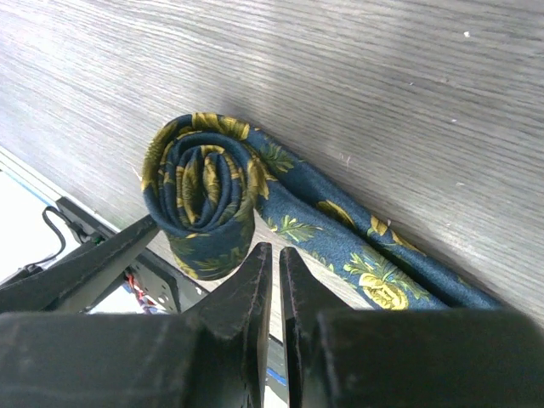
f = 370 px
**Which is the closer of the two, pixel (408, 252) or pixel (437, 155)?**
pixel (437, 155)

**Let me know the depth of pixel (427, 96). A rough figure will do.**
approx. 117 mm

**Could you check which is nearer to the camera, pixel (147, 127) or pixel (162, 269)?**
pixel (147, 127)

